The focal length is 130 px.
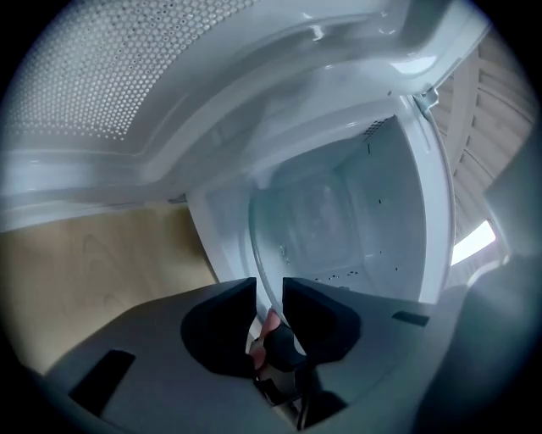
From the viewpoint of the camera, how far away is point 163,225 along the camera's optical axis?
4.41 inches

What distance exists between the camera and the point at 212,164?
87 millimetres

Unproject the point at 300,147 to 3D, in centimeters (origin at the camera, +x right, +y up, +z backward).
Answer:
(2.3, 5.6, -9.4)

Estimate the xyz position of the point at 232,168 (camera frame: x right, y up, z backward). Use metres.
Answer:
(-0.032, 0.041, -0.100)

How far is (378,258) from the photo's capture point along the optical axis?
228 mm

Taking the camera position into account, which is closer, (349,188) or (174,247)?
(174,247)

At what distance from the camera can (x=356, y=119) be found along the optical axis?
0.065 m

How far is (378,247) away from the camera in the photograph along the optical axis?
223 millimetres

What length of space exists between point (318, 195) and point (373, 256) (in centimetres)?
20.0

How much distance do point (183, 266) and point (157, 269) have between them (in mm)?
30

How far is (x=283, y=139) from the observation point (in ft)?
0.265

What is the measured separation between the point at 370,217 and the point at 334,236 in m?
0.117

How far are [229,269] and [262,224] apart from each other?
11.4 cm

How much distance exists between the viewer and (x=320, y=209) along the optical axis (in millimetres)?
324

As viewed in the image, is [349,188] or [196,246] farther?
[349,188]

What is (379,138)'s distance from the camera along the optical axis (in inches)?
3.50

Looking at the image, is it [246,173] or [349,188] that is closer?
[246,173]
